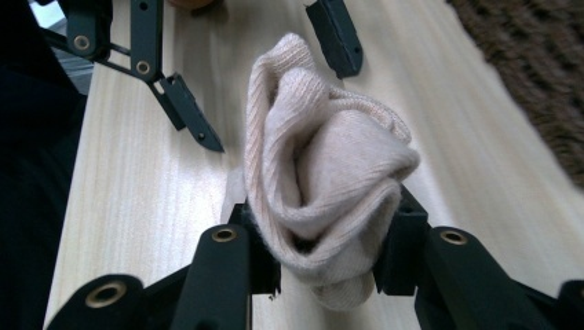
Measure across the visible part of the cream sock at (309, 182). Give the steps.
Physical size ≈ 4.8 cm
Edges: (265, 238), (374, 101)
Apparent size = √((374 − 265)² + (238 − 101)²) = 175 px
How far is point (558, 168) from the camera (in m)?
0.133
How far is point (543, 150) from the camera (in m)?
0.138
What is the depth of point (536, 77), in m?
0.134
